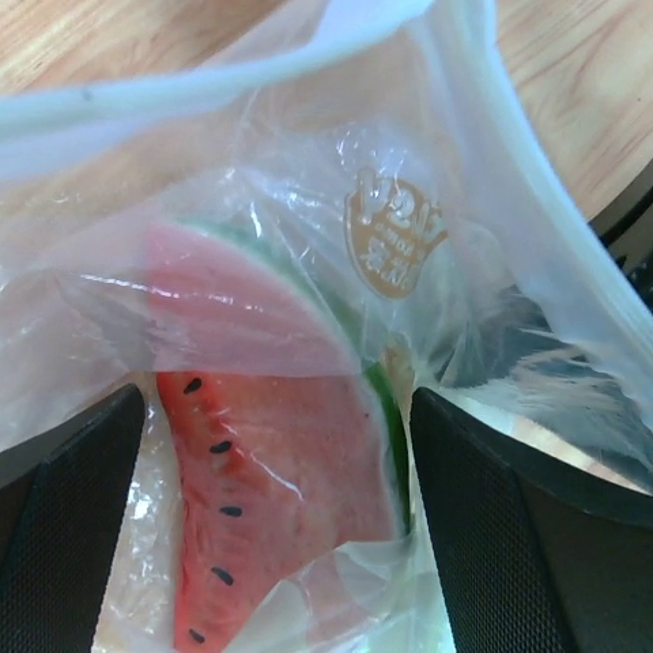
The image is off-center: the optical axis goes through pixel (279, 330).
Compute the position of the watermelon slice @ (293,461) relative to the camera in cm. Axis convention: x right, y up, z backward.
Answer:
(0.4, -3.6, -14.5)
